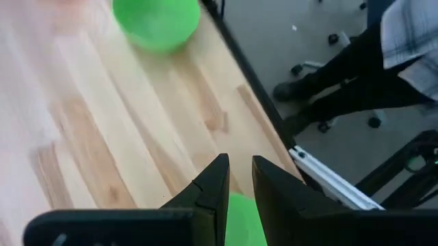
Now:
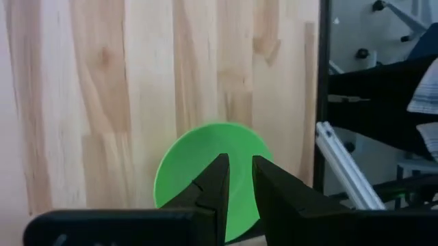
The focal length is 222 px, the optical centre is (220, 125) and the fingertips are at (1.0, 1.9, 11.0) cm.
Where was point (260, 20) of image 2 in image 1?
[204, 109]
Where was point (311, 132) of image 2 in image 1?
[287, 159]
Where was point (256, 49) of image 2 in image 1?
[211, 128]
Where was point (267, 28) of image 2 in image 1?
[212, 110]
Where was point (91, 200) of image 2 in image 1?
out of view
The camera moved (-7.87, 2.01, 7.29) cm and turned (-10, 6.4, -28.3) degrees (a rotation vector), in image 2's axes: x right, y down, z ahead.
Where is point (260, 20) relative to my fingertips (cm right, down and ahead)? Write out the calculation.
Match in image 1: (204, 109)
Lens distortion: small
Without the rotation = (204, 109) rotated by (10, -6.4, 28.3) degrees = (199, 58)
Parallax in x = 199 - 260 = -61 px
Pixels from centre = 199 - 220 = -21 px
Depth = (focal length · move right - pixels from centre · move ahead) / parallax = (222 · (-7.87) - (-21) · 7.29) / (-61) = (-1747.14 - (-153.09)) / (-61) = -1594.05 / (-61) = 26.1 cm
Right of the camera = (x - centre x) · depth / focal length = (260 - 220) · 26.1 / 222 = 4.7 cm
Down from the camera = (y - centre y) · depth / focal length = (20 - 125) · 26.1 / 222 = -12.3 cm
From the fingertips = (right, down, depth) - fingertips = (4.7, -12.3, 26.1) - (1.0, 1.9, 11.0) = (3.7, -14.2, 15.1) cm
Between the fingers? no
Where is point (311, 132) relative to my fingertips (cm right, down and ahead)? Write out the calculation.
Match in image 1: (287, 159)
Lens distortion: small
Without the rotation = (287, 159) rotated by (10, -6.4, 28.3) degrees = (247, 142)
Parallax in x = 247 - 311 = -64 px
Pixels from centre = 247 - 220 = 27 px
Depth = (focal length · move right - pixels from centre · move ahead) / parallax = (222 · (-7.87) - 27 · 7.29) / (-64) = (-1747.14 - 196.83) / (-64) = -1943.97 / (-64) = 30.4 cm
Right of the camera = (x - centre x) · depth / focal length = (311 - 220) · 30.4 / 222 = 12.5 cm
Down from the camera = (y - centre y) · depth / focal length = (132 - 125) · 30.4 / 222 = 1.0 cm
From the fingertips = (right, down, depth) - fingertips = (12.5, 1.0, 30.4) - (1.0, 1.9, 11.0) = (11.5, -0.9, 19.4) cm
Between the fingers? no
